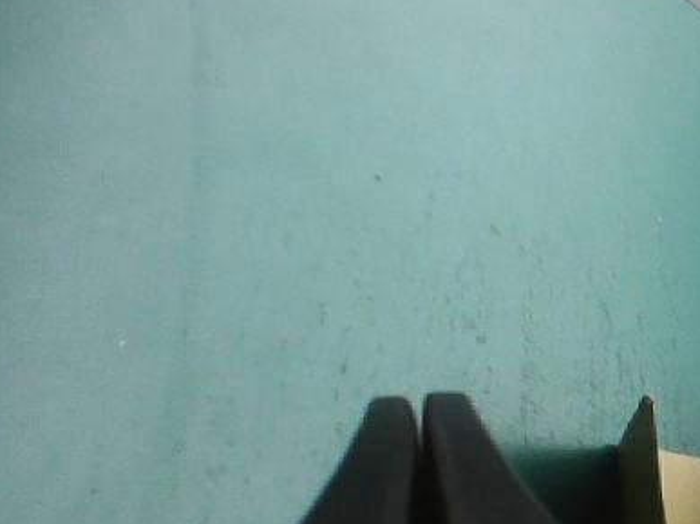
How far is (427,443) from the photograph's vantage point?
0.102 meters

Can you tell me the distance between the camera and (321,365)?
0.323 meters

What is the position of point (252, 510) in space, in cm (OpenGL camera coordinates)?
(-3.1, -7.9, -29.1)

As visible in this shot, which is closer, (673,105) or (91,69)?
(91,69)

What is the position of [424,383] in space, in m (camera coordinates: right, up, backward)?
(0.029, -0.048, -0.349)

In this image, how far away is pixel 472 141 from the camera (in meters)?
0.411

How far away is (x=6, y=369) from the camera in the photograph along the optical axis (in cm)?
26.0

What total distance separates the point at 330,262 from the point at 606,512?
0.552 feet

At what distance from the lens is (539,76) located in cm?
46.0

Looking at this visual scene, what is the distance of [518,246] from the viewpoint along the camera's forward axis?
0.407 metres

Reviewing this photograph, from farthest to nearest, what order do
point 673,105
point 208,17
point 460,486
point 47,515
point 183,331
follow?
point 673,105 → point 208,17 → point 183,331 → point 47,515 → point 460,486

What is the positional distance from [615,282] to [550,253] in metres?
0.047

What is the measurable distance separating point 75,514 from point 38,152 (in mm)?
109

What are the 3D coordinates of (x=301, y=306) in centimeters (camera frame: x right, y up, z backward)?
(-1.7, -1.6, -32.5)

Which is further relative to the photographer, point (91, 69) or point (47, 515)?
point (91, 69)

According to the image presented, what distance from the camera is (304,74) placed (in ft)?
1.184

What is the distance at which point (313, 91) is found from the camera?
361mm

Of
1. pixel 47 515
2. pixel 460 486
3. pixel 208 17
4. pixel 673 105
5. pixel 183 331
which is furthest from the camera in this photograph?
pixel 673 105

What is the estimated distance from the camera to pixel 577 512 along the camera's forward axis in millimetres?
377

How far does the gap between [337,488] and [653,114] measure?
47.4cm

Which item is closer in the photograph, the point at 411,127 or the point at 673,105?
the point at 411,127

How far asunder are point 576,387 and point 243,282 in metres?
0.171

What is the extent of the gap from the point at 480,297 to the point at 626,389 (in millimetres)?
97
